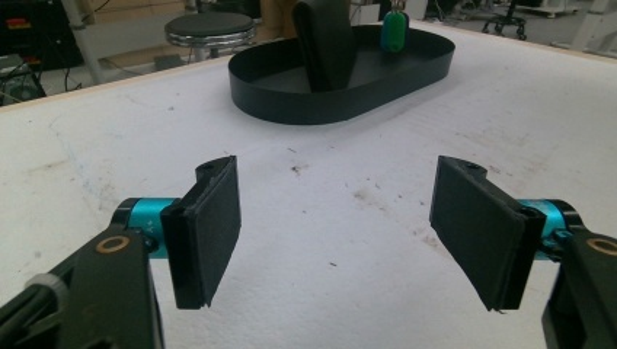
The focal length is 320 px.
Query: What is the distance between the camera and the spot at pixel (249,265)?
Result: about 16.1 cm
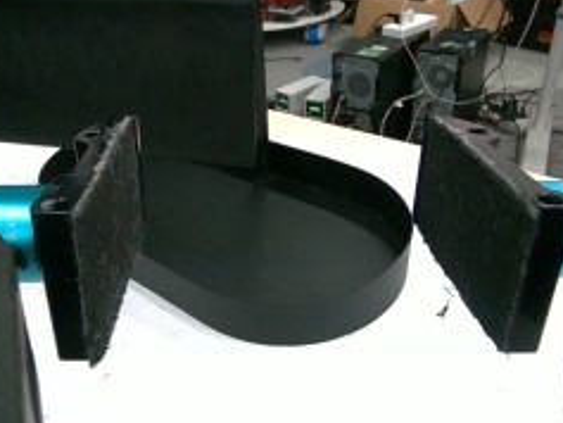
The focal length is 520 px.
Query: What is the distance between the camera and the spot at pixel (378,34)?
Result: about 174.0 cm
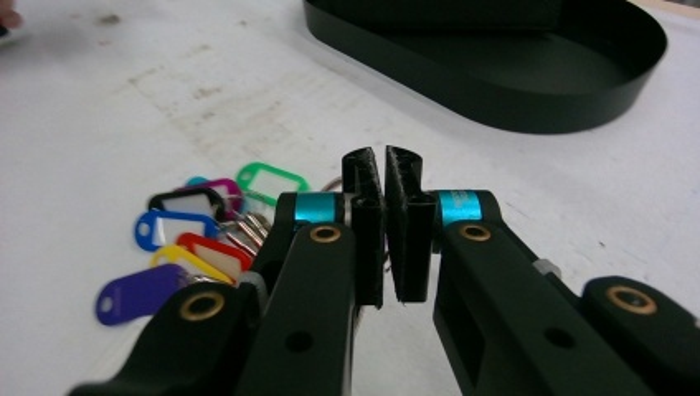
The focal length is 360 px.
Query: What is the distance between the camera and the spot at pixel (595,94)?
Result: about 19.5 cm
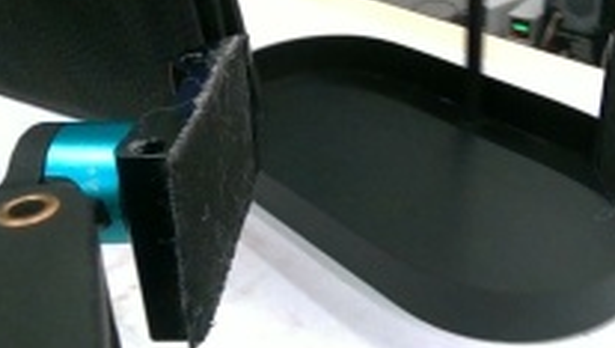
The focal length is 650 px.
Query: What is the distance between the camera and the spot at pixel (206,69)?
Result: about 9.9 cm
